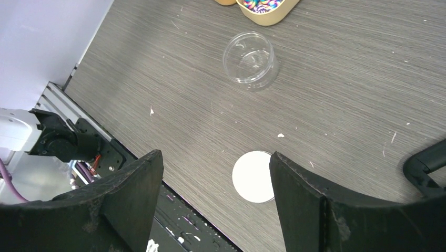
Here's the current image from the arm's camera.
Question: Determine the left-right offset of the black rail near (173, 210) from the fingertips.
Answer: Left 84 millimetres.

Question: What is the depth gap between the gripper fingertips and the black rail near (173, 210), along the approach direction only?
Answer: About 75 millimetres.

